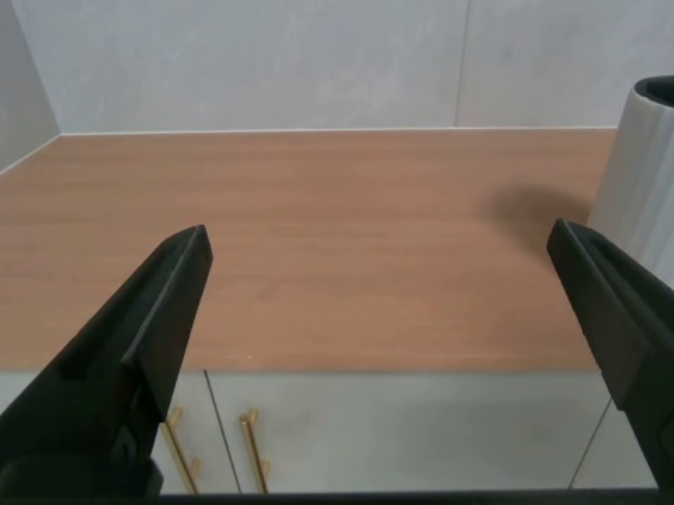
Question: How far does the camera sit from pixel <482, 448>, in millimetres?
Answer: 494 mm

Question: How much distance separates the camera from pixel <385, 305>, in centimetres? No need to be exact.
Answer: 45 cm

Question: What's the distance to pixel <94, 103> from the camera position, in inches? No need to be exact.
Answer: 34 in

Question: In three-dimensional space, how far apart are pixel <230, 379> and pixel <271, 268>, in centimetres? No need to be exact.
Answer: 14 cm

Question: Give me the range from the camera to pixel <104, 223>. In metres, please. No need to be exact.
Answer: 0.61 m

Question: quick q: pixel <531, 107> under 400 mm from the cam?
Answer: No

